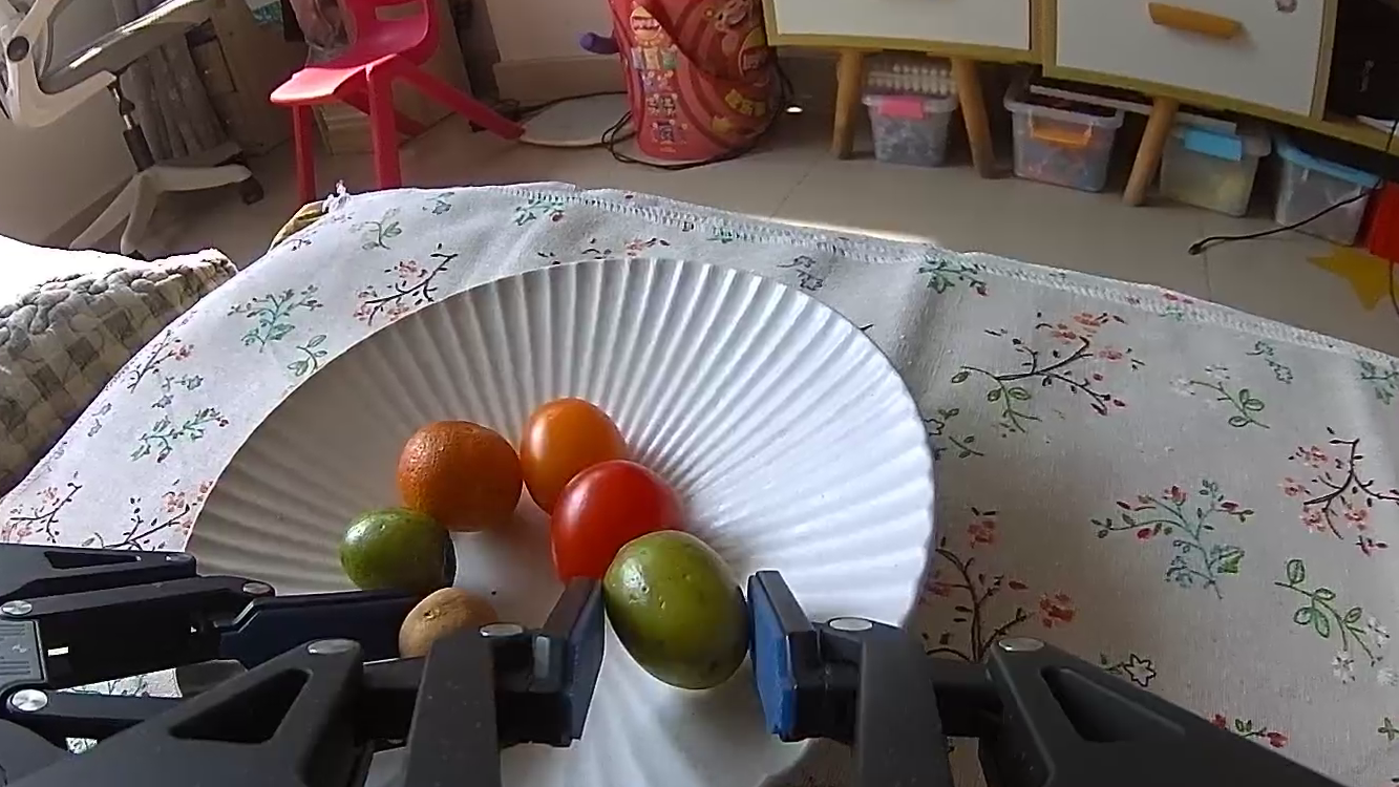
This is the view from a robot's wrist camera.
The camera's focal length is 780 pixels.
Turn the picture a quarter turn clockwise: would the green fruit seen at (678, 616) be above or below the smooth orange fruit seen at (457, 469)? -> below
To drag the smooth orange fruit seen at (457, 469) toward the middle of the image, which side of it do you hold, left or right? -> right
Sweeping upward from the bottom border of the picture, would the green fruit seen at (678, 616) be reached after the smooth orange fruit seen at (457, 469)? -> no
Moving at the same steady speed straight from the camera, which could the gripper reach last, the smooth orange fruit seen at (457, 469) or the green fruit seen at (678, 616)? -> the smooth orange fruit
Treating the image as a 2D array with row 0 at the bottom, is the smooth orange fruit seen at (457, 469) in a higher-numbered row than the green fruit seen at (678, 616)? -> yes
